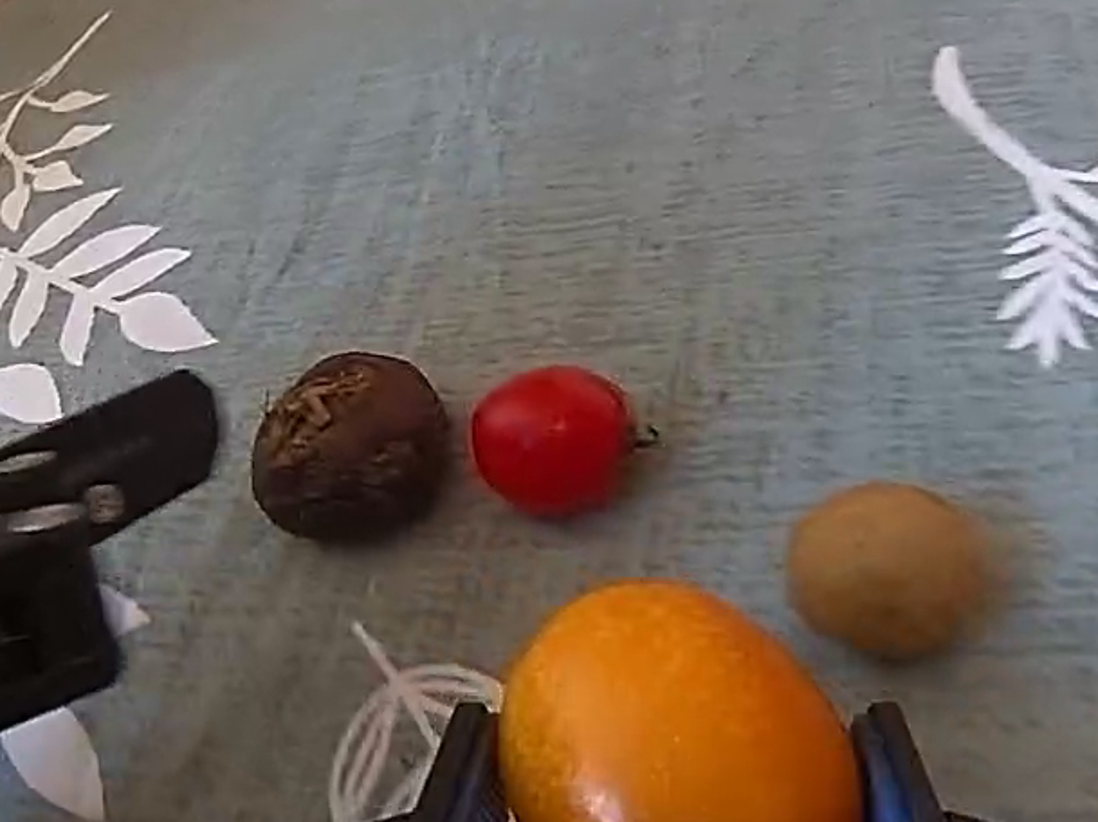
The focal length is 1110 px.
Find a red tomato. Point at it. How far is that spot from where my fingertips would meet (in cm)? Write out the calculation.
Where the fingertips would meet: pixel (675, 767), depth: about 12.9 cm
Red tomato: pixel (556, 437), depth: about 18.4 cm
Ahead = object depth - fingertip depth = 18.4 - 12.9 = 5.5 cm
Right of the fingertips: about -1.9 cm
Down from the fingertips: about -4.1 cm
Total distance = sqrt(ahead^2 + right^2 + down^2) = sqrt(5.5^2 + (-1.9)^2 + (-4.1)^2) = 7.1 cm
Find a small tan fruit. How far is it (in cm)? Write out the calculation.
Location: (889, 570)
Edges: (796, 523), (985, 617)
Size in the image = sqrt((985 - 796)^2 + (617 - 523)^2) = 211 px
Actual size: about 3.1 cm
Depth = focal length * actual size / size in the image = 1110 * 3.1 / 211 = 16.3 cm
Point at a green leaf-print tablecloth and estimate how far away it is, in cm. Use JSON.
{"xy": [1043, 143], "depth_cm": 23.5}
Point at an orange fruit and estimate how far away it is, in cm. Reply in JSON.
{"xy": [682, 777], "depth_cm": 10.2}
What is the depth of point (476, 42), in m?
0.316
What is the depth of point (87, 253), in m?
0.295
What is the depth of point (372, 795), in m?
0.166
